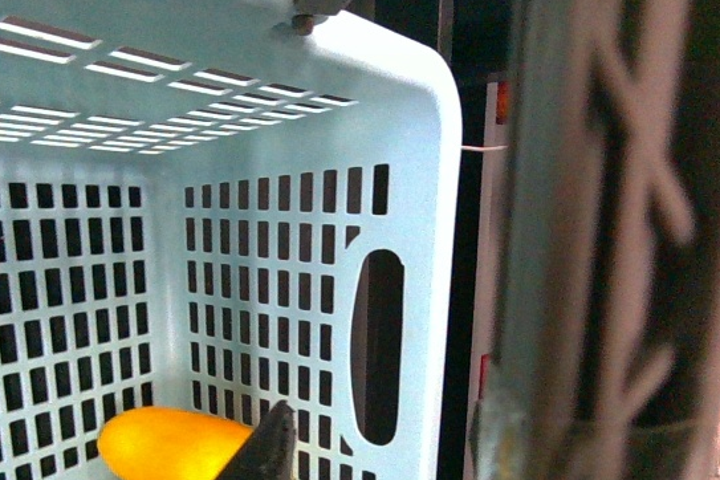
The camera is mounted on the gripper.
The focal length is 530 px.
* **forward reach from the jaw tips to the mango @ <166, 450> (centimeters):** 14.3
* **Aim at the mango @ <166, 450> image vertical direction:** down
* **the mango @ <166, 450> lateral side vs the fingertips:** left
